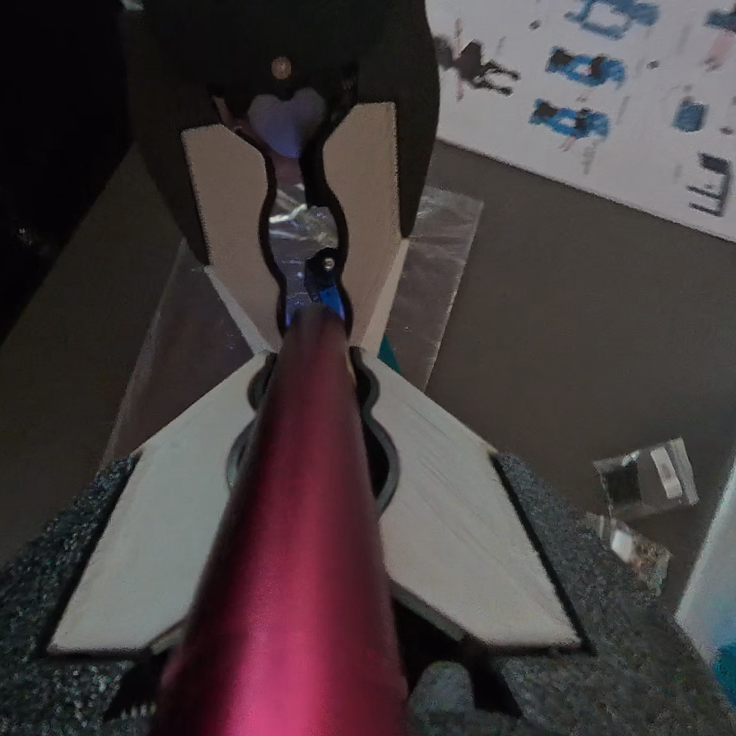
nearer item, the red screwdriver at (x=291, y=585) vs the open picture booklet at (x=628, y=35):
The red screwdriver
camera-nearest of point (x=75, y=525) and point (x=319, y=257):
Point (x=75, y=525)
point (x=702, y=25) z distance from camera:
15 inches
which nearer point (x=42, y=394) or point (x=616, y=717):
Point (x=616, y=717)
point (x=173, y=705) or point (x=67, y=368) farther away:
Point (x=67, y=368)
